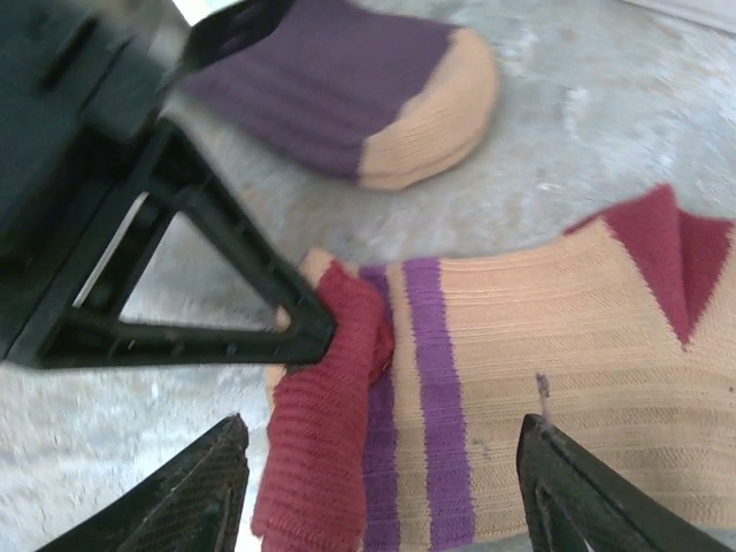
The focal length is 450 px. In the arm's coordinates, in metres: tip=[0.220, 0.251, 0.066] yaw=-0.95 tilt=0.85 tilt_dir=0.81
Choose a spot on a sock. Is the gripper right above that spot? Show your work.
Sock: at (311, 505)
Where the gripper would land: (413, 445)
Offset right in the image: about -0.024 m
Offset up in the image: about -0.015 m
Image right, in the arm's axes = (cos(yaw), sin(yaw)) = (cos(-0.95), sin(-0.95)) = (0.582, -0.813)
Image up, in the arm's axes = (-sin(yaw), cos(yaw)) = (0.813, 0.582)
Move = offset right * image right + offset up * image up = -0.024 * (0.582, -0.813) + (-0.015) * (0.813, 0.582) = (-0.026, 0.011) m
New position = tip + move = (0.220, 0.251) + (-0.026, 0.011) = (0.194, 0.262) m
Length of the move = sqrt((-0.026)^2 + 0.011^2) = 0.028 m
Lined up (within 0.02 m)? 0.028 >= 0.02, so no
